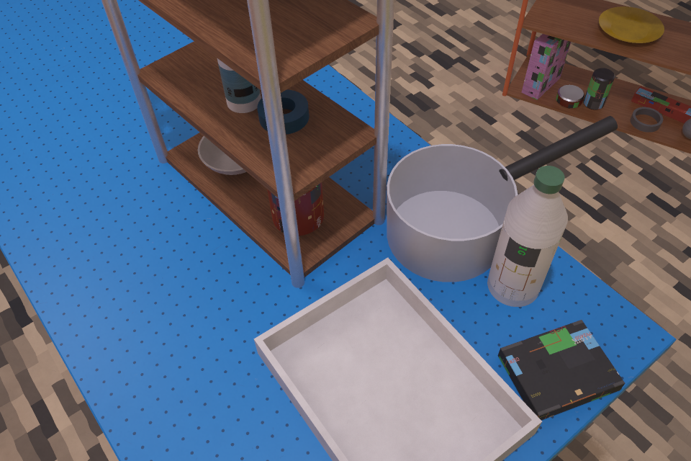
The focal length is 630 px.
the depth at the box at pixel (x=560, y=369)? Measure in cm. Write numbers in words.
seventy-five centimetres
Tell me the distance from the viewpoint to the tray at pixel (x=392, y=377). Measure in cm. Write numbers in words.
seventy-six centimetres
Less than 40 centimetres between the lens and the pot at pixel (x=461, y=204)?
no
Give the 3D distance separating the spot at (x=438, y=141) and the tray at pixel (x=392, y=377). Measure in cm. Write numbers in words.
one hundred thirty-four centimetres
